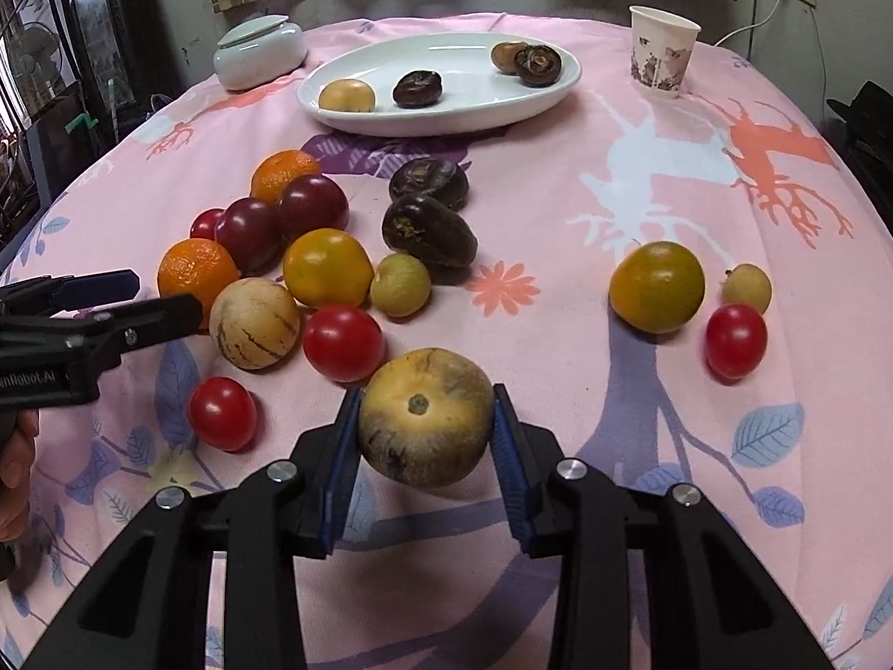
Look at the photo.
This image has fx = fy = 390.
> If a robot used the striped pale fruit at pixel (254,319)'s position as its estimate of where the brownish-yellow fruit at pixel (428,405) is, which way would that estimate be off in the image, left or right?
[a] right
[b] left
[b] left
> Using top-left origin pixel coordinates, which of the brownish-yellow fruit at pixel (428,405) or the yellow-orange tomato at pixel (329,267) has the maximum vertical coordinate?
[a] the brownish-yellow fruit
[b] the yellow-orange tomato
[a] the brownish-yellow fruit
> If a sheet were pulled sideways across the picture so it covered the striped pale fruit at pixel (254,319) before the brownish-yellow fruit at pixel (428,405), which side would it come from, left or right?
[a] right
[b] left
[b] left
